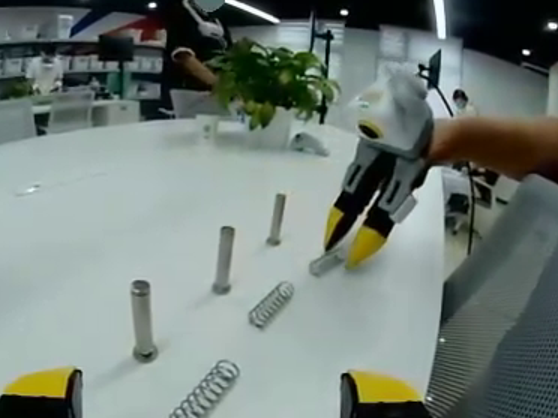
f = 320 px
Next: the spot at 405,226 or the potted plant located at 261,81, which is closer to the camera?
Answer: Closer: the spot at 405,226
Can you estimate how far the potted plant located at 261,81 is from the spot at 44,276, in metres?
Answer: I get 0.71 m.
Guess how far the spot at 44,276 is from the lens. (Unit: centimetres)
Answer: Looks like 22 cm.
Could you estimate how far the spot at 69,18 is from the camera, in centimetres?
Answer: 319 cm, roughly.
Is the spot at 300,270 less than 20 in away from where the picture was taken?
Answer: yes
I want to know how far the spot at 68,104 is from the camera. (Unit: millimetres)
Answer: Somewhere near 2262 mm.
